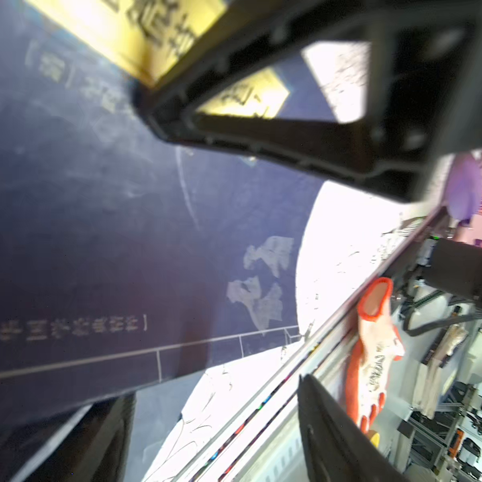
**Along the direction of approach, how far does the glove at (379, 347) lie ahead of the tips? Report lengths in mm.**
159 mm

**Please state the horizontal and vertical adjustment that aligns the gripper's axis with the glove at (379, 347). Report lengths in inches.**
7.5 in to the right, then 6.2 in down

